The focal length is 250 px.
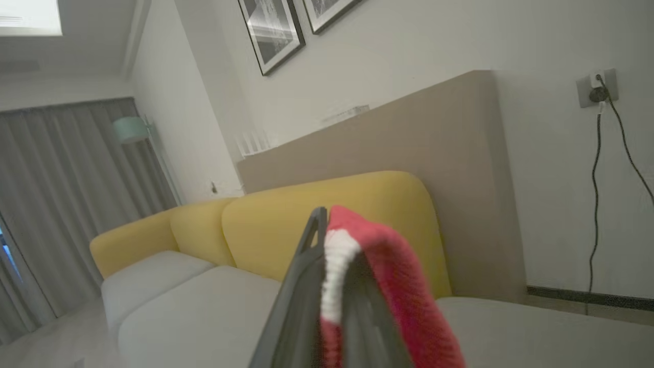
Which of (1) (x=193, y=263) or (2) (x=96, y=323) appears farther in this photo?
(2) (x=96, y=323)

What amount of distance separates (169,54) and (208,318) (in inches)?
77.96

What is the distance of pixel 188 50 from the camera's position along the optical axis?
5.390 ft

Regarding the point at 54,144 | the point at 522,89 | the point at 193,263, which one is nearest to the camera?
the point at 522,89

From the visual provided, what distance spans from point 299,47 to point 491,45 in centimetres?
93.4

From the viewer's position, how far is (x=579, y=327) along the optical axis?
0.432 meters

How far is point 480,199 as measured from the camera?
2.481 ft

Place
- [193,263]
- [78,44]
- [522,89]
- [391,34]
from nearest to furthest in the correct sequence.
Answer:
[522,89] < [391,34] < [193,263] < [78,44]

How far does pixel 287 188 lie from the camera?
44.86 inches

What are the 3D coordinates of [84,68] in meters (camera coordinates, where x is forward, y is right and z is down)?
(2.473, -2.554, -1.329)

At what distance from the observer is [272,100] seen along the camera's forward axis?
5.483ft

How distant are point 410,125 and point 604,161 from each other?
0.601 metres

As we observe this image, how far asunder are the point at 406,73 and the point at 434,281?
83.1 cm

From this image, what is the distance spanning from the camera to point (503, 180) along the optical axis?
804 millimetres

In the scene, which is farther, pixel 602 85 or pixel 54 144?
pixel 54 144

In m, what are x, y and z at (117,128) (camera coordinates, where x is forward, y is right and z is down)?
(2.401, -2.079, -0.662)

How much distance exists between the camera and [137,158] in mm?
2910

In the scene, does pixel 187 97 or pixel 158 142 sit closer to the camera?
pixel 187 97

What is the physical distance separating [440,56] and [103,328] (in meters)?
2.762

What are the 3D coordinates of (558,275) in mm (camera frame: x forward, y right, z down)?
(904, 869, 302)

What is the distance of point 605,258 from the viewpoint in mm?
795

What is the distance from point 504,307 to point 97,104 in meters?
3.880

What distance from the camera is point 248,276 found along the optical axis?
1119mm
